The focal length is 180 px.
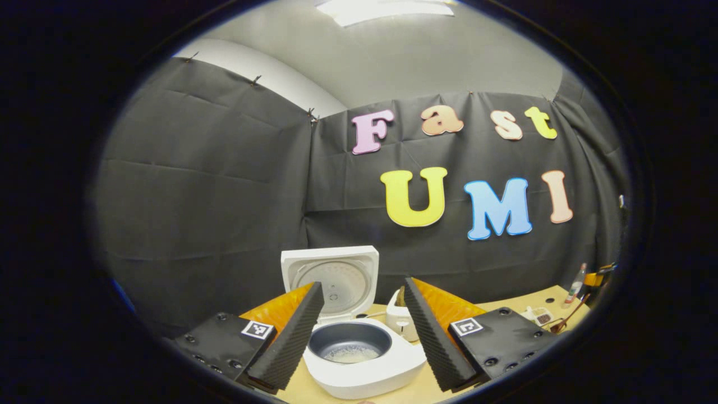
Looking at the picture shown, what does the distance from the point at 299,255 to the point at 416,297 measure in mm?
324

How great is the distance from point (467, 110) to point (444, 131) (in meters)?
0.24

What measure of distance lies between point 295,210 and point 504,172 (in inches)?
46.51

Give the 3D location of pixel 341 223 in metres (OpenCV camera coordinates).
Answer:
(-0.106, 0.127, 0.979)

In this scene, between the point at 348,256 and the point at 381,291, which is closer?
the point at 348,256

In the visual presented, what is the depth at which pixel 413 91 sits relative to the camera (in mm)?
2115

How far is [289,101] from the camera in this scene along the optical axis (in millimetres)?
1021

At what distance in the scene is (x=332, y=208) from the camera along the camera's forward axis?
102.3 centimetres

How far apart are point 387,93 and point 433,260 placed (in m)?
2.71

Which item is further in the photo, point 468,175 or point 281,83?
point 281,83

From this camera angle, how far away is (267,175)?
2.884 feet

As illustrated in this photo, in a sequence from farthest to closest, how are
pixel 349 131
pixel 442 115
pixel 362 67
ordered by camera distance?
pixel 362 67 → pixel 349 131 → pixel 442 115

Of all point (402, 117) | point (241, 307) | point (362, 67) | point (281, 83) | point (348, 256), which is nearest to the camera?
point (348, 256)

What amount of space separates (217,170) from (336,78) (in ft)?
7.94

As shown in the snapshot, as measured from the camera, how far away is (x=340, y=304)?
42.5 cm

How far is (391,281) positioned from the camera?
809 millimetres

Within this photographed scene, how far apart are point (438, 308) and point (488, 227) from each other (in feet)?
2.55

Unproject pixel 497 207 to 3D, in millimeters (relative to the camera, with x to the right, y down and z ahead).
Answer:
(624, 26, 646)

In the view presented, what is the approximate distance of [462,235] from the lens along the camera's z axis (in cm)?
70.7

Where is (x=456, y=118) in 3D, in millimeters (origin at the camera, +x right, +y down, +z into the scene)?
(529, -530, 780)

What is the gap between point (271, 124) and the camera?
35.26 inches

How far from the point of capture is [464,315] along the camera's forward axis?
0.241ft

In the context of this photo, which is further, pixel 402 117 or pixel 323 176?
pixel 323 176
